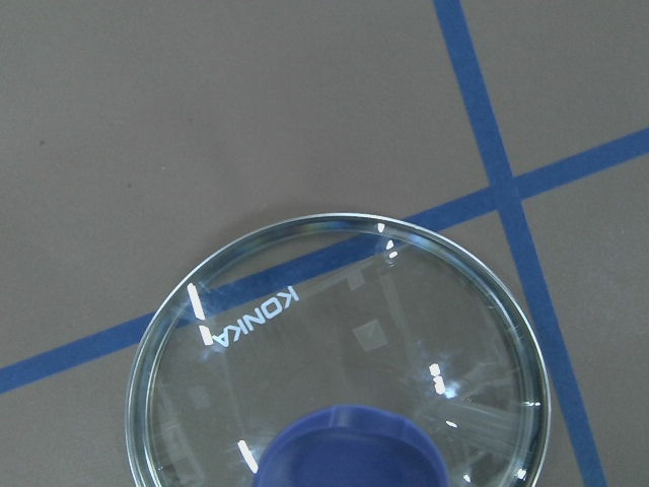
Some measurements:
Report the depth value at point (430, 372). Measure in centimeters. 20.6
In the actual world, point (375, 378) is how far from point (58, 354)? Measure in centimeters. 13.7
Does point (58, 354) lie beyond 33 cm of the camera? No
